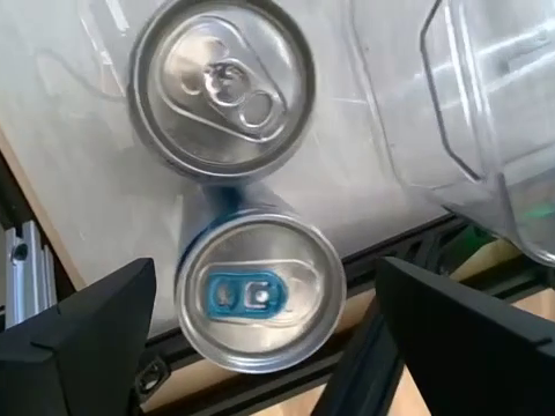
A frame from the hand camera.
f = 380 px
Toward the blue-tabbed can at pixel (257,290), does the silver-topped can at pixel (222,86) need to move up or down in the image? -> Down.
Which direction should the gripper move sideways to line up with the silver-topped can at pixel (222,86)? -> Left.
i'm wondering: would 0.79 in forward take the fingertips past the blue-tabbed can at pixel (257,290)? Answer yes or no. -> Yes.
